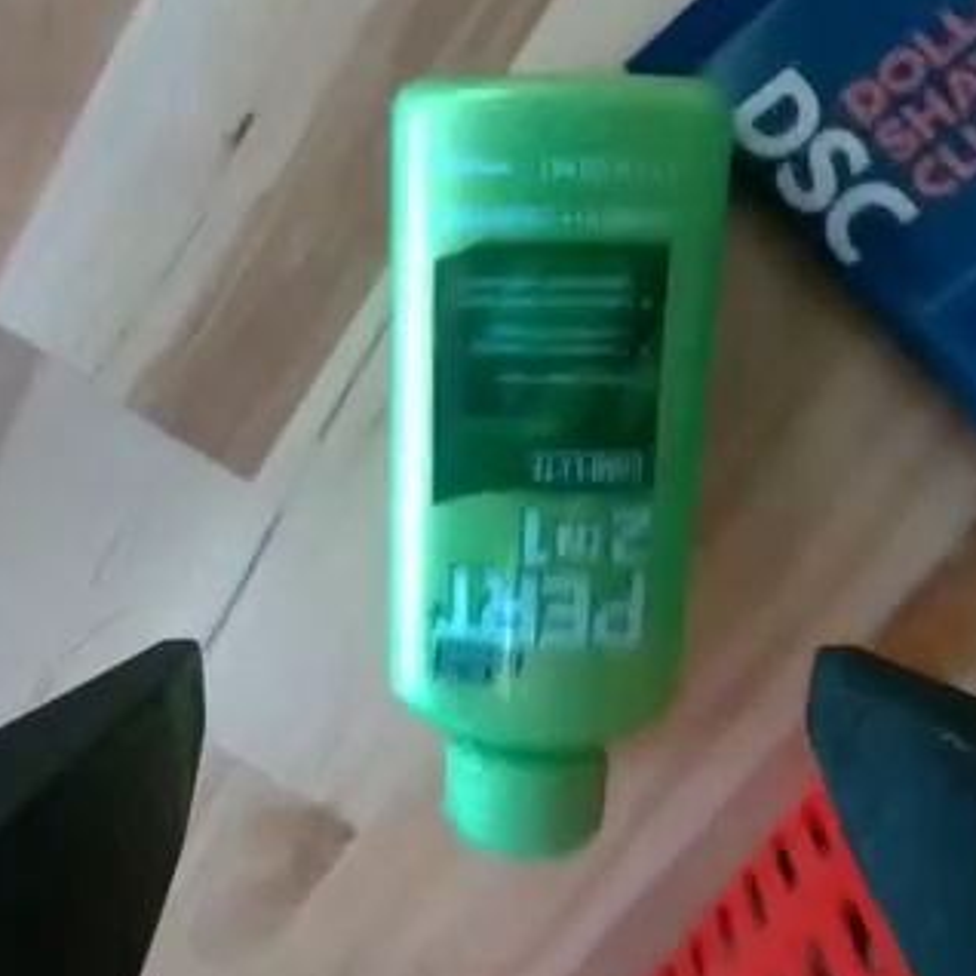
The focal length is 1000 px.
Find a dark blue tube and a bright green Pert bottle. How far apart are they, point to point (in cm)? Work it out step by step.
Dark blue tube: pixel (965, 145), depth ≈ 11.0 cm
Bright green Pert bottle: pixel (563, 170), depth ≈ 10.3 cm
Offset across the image ≈ 4.6 cm
Depth offset = 11.0 - 10.3 = 0.7 cm
Total distance = √(offset across the image² + depth offset²) = √(4.6² + 0.7²) = 4.7 cm
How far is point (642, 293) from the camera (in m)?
0.11
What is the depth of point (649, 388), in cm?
10.9
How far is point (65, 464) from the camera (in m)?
0.14
